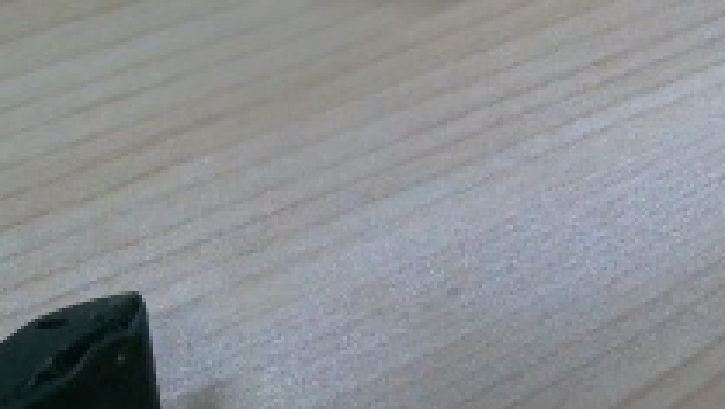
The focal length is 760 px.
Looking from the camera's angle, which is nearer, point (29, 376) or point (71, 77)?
point (29, 376)

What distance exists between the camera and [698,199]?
4.27 inches

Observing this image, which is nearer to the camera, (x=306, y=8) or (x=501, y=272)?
(x=501, y=272)

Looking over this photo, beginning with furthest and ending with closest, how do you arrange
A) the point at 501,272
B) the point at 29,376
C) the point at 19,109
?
the point at 19,109 → the point at 501,272 → the point at 29,376

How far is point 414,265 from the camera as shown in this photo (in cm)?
10.8

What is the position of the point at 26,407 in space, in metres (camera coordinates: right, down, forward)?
(-0.028, 0.017, 0.065)

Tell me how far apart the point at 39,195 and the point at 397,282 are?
0.184 ft

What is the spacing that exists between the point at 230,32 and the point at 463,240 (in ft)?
0.183

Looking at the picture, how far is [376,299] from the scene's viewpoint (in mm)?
106

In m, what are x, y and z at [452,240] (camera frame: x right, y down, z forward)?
(0.013, 0.005, 0.109)

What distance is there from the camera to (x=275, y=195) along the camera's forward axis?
11.6 centimetres

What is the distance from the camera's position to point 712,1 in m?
0.128

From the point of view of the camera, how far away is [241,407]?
100 millimetres

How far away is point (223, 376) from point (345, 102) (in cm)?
4.8

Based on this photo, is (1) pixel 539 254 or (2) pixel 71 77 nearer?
(1) pixel 539 254

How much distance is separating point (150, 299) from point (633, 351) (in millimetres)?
67

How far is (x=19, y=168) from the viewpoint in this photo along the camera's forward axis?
0.123 metres

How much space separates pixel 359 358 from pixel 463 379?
0.57 inches

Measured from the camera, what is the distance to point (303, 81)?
0.127 m

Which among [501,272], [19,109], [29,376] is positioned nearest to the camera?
[29,376]

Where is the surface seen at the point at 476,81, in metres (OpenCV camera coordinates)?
(0.019, -0.020, 0.124)

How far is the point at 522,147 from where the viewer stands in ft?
0.382
